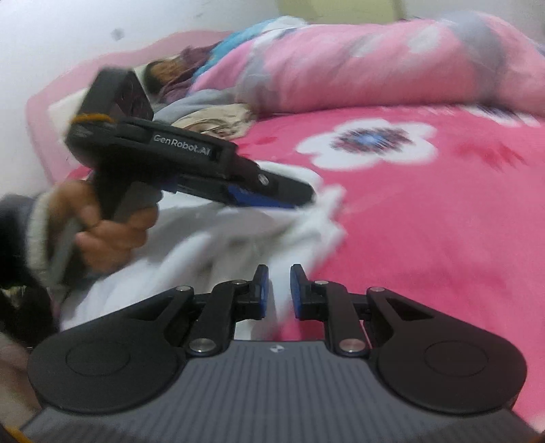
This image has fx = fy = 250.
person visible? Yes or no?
Yes
